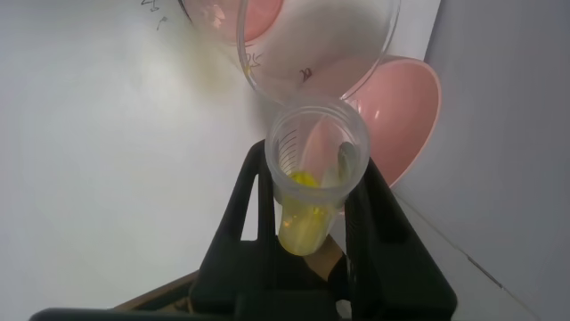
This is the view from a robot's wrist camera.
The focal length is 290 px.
Estimate how far the spot at (475,85) lies from the spot at (538,20) in the physical scene. [inches] Just the number.
Answer: 2.7
distance from camera to the spot at (538,20) in inches? Just the number.
Answer: 8.8
In this photo, does the spot at (475,85) lie less than 20 inches from the point the shot was taken from? Write 1 for yes and 0 for no.
Answer: 1
